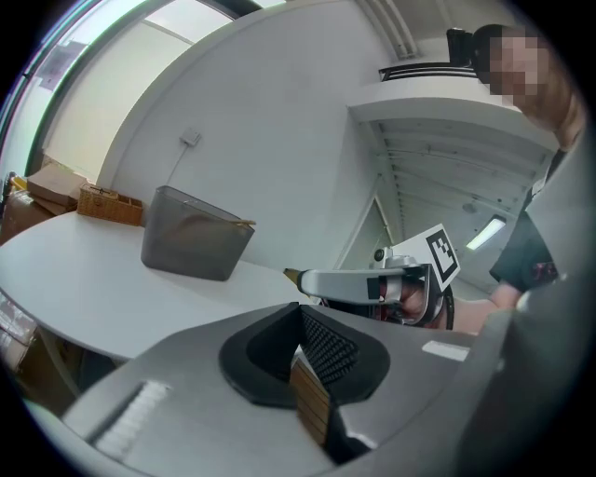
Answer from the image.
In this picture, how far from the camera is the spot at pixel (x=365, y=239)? Looks like 285.5 cm.
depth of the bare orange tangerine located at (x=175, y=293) I can't tell, because I don't see any bare orange tangerine.
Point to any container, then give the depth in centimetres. (x=196, y=245), 39.1 cm
